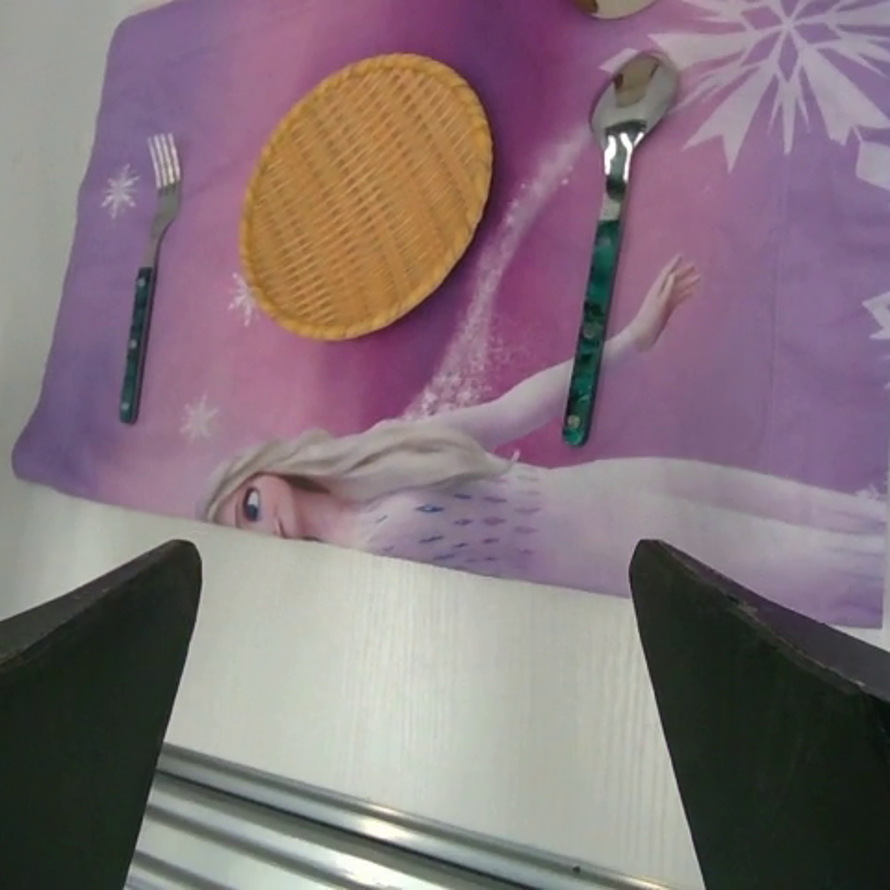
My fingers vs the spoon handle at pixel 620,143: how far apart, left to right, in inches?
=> 4.0 right
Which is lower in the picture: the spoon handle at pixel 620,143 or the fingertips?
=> the fingertips
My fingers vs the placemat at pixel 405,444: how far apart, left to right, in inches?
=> 0.4 left
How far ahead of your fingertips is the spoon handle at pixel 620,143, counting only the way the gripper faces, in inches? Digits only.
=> 10.9
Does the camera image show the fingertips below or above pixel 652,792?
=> above
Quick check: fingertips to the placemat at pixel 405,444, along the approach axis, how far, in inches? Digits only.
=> 7.2
